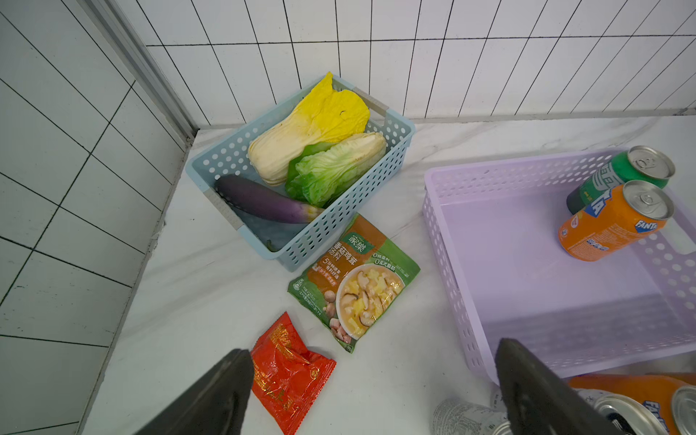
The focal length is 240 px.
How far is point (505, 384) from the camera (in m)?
0.086
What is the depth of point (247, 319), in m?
0.328
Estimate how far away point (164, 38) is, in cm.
39.6
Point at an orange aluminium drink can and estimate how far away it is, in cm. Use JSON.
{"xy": [632, 210], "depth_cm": 28.1}
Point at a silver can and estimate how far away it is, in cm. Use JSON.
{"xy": [460, 417], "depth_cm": 22.2}
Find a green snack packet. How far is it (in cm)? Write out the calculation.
Location: (349, 287)
Opposite edges: (319, 319), (390, 240)
Apparent span = sqrt((390 - 319)**2 + (319 - 240)**2) = 106 px
Real span ~ 14.4 cm
Distance from the camera = focal length * real span / apparent span = 240 * 14.4 / 106 = 32.6 cm
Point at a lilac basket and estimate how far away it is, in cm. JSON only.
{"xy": [607, 313], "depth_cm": 33.9}
